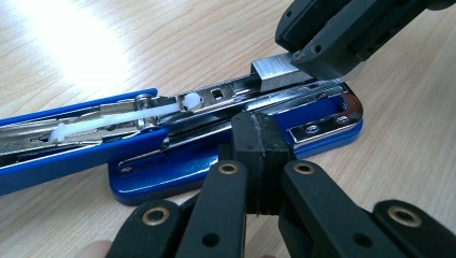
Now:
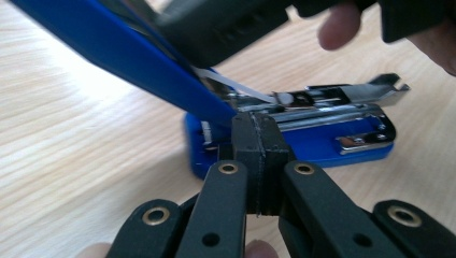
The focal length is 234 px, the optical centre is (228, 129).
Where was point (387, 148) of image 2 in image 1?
[355, 130]
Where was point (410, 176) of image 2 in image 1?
[385, 159]
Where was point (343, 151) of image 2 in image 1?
[295, 144]
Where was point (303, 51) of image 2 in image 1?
[260, 23]
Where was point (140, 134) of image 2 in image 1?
hidden
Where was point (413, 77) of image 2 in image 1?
hidden
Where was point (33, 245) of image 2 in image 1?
out of view
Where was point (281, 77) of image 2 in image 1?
[231, 61]
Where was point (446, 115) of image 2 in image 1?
[431, 74]
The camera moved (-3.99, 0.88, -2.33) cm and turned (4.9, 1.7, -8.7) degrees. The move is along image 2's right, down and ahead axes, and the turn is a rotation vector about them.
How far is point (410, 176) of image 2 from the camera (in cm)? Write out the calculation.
Match in image 1: (385, 159)
Lens distortion: small
Corrected for the turn = (385, 159) rotated by (-4.9, -1.7, 8.7) degrees = (370, 202)
Disparity in x = 370 - 410 = -40 px
Pixels from centre = 370 - 228 = 142 px
Depth = (focal length · move right - pixels from centre · move ahead) / disparity = (234 · (-3.99) - 142 · (-2.33)) / (-40) = (-933.66 - (-330.86)) / (-40) = -602.8 / (-40) = 15.1 cm
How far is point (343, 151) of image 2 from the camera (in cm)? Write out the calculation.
Match in image 1: (295, 144)
Lens distortion: small
Corrected for the turn = (295, 144) rotated by (-4.9, -1.7, 8.7) degrees = (284, 173)
Disparity in x = 284 - 343 = -59 px
Pixels from centre = 284 - 228 = 56 px
Depth = (focal length · move right - pixels from centre · move ahead) / disparity = (234 · (-3.99) - 56 · (-2.33)) / (-59) = (-933.66 - (-130.48)) / (-59) = -803.18 / (-59) = 13.6 cm
